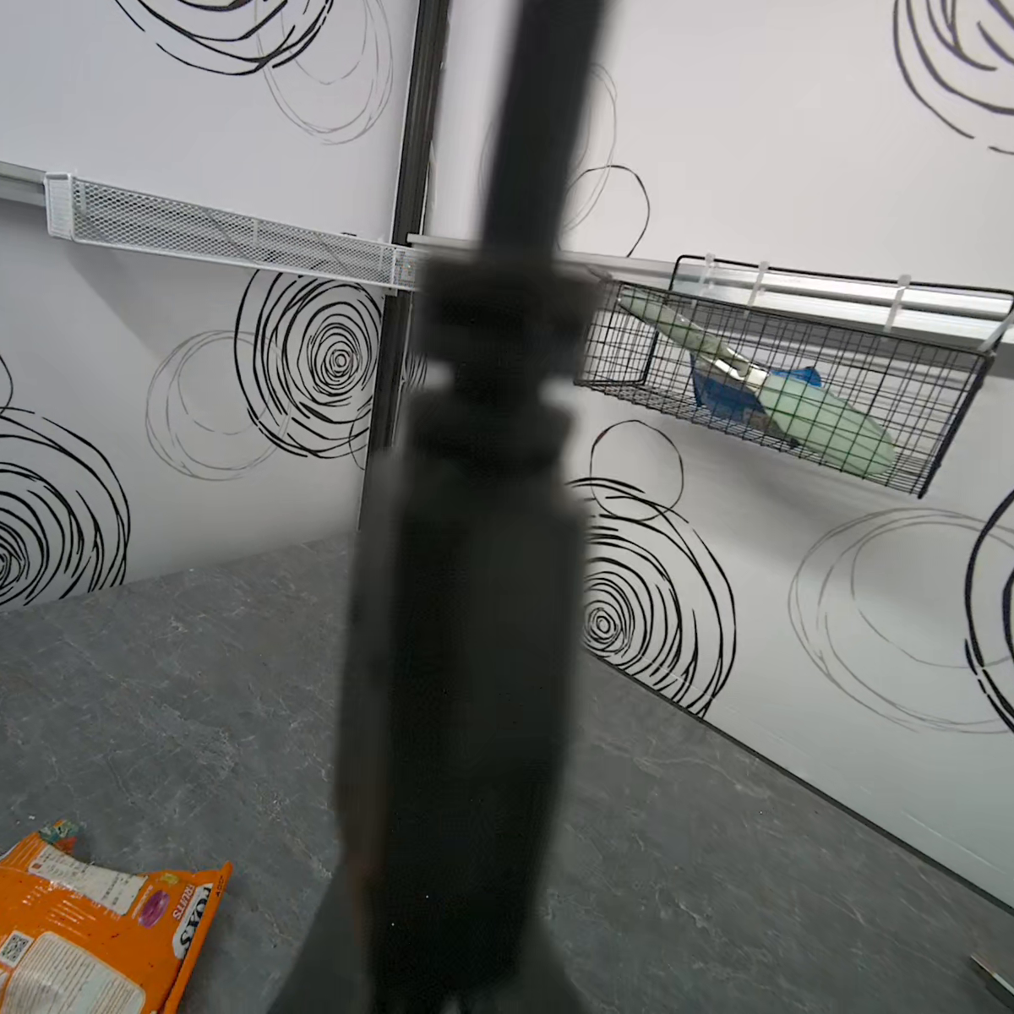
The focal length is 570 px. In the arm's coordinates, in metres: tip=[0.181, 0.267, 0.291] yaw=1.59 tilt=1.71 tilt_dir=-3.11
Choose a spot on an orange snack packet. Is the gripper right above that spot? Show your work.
Orange snack packet: pixel (56, 934)
Spot straight below the gripper: below the image
Offset right in the image: about -0.151 m
Offset up in the image: about 0.134 m
Image right, in the arm's axes = (cos(yaw), sin(yaw)) = (cos(1.59), sin(1.59)) = (-0.019, 1.000)
Image up, in the arm's axes = (-sin(yaw), cos(yaw)) = (-1.000, -0.019)
Move = offset right * image right + offset up * image up = -0.151 * (-0.019, 1.000) + 0.134 * (-1.000, -0.019) = (-0.131, -0.154) m
Target = tip + move = (0.181, 0.267) + (-0.131, -0.154) = (0.050, 0.113) m
Length of the move = sqrt((-0.131)^2 + (-0.154)^2) = 0.202 m
Lined up (within 0.02 m)? 0.202 >= 0.02, so no
